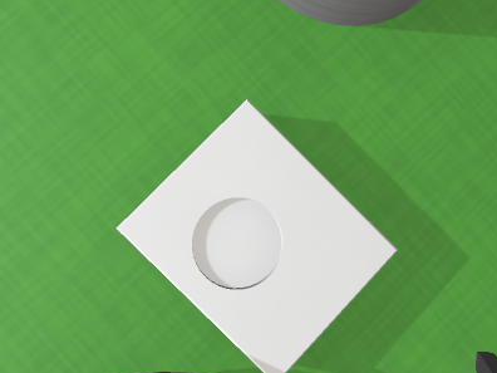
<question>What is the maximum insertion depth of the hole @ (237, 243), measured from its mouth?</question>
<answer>0.4 centimetres.</answer>
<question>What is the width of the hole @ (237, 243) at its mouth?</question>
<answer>2.5 centimetres.</answer>
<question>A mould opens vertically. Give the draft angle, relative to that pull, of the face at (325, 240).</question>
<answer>90 degrees.</answer>
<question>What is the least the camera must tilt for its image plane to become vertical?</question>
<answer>85 degrees.</answer>
